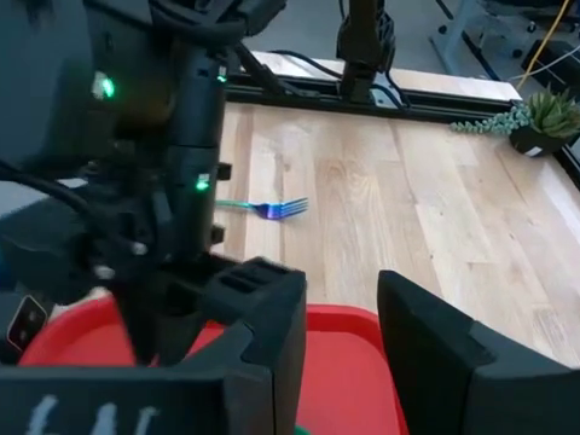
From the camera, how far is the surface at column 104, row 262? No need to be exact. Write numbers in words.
Seven inches
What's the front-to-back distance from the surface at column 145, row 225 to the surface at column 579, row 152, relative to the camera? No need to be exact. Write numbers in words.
Eighty inches
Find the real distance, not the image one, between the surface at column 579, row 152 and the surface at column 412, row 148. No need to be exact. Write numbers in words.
Eighty-seven inches
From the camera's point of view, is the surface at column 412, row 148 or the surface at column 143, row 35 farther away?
The surface at column 412, row 148
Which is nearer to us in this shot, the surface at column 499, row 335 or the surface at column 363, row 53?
The surface at column 499, row 335
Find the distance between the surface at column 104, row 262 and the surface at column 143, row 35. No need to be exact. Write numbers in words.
Four inches
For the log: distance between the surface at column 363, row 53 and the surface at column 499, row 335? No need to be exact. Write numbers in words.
Twenty-three inches
